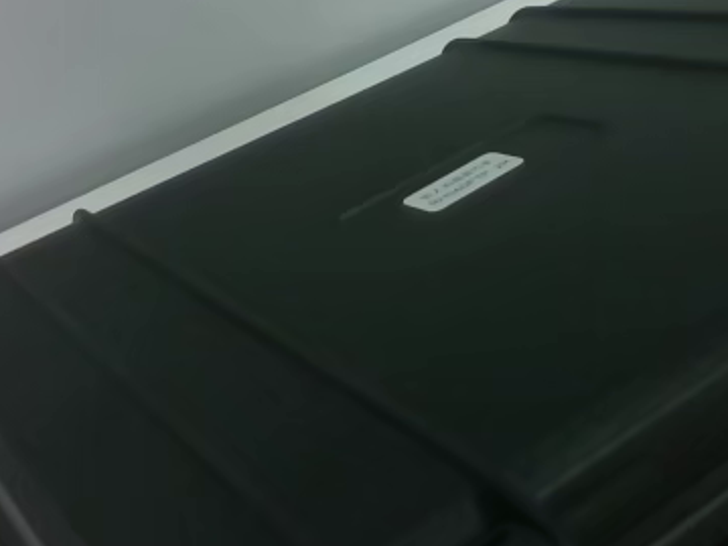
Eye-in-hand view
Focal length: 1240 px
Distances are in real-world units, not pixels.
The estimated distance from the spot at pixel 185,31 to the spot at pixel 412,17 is 122 mm.
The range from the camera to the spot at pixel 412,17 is 551 mm.
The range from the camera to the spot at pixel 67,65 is 448 mm.
